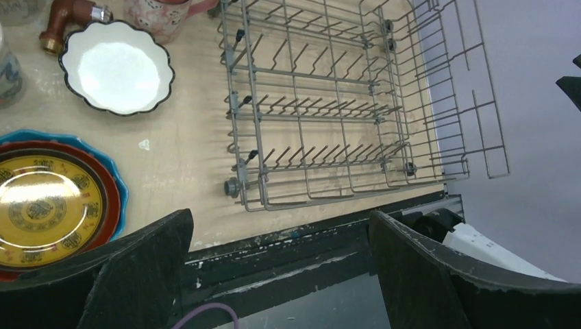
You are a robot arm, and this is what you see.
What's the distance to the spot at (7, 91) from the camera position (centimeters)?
34.5 cm.
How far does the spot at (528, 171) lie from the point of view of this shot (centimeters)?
72.8 cm.
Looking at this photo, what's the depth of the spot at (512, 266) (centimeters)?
49.9 cm.
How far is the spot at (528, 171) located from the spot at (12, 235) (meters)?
1.002 m.
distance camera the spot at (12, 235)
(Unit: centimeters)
36.0 cm.
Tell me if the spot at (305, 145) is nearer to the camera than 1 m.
Yes.
